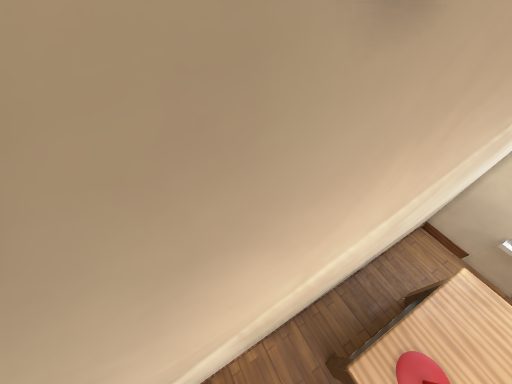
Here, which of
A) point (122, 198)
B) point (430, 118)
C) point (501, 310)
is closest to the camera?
point (122, 198)

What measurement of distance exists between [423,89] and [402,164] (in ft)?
0.55

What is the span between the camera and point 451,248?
7.454ft

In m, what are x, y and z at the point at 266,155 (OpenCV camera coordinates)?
(0.008, -0.027, 0.147)

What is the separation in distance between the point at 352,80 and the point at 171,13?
118mm

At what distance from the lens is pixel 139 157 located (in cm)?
10.0

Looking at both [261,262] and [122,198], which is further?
[261,262]

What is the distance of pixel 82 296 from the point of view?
0.15 meters

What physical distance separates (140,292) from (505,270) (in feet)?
10.16

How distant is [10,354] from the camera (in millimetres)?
154

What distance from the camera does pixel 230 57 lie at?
8.9 centimetres

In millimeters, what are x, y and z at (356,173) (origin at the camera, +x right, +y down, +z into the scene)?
(129, -24, 259)

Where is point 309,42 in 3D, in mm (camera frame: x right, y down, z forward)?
(27, -77, 104)

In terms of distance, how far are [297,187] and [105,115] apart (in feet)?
0.53

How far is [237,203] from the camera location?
170mm

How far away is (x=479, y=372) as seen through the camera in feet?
3.76

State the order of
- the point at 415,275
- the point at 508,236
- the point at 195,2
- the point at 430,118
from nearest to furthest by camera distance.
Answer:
1. the point at 195,2
2. the point at 430,118
3. the point at 508,236
4. the point at 415,275

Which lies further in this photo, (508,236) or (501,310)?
(508,236)

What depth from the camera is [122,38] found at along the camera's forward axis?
68 millimetres

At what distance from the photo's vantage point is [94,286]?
15.0cm

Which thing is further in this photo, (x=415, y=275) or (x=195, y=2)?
(x=415, y=275)

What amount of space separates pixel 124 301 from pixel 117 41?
0.675 ft

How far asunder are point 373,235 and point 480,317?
4.164 feet
